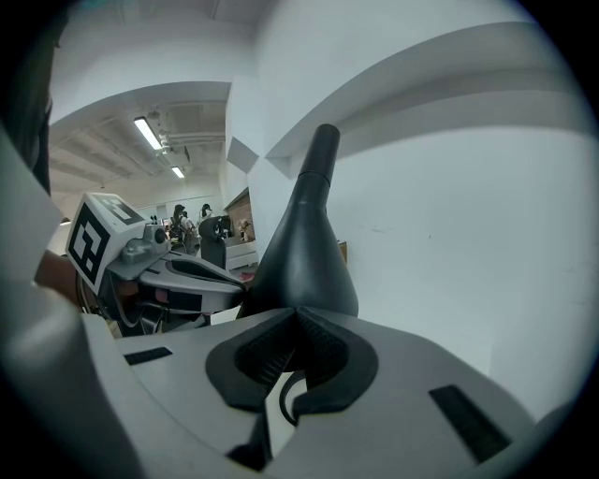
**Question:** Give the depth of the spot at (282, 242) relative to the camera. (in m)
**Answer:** 0.129 m.

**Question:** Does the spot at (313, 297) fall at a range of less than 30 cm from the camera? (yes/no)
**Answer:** Yes.

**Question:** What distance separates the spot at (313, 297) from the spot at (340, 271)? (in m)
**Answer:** 0.034 m.

